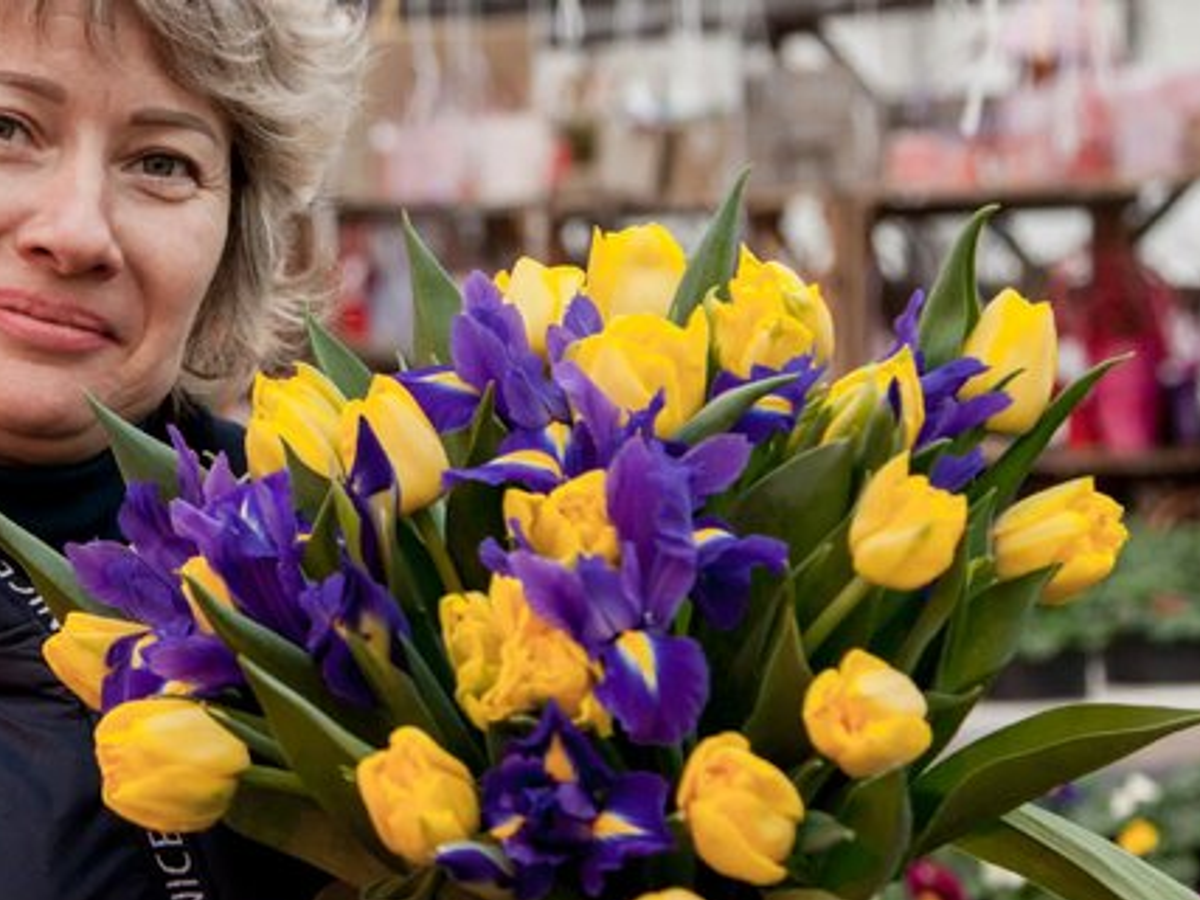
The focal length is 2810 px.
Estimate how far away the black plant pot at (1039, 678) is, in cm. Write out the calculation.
Endpoints: (991, 684), (1088, 679)
Real size ≈ 18.6 cm
Size in pixels = √((1088 − 991)² + (684 − 679)²) = 97 px
Depth = focal length × real size / size in pixels = 2810 × 18.6 / 97 = 538.8 cm
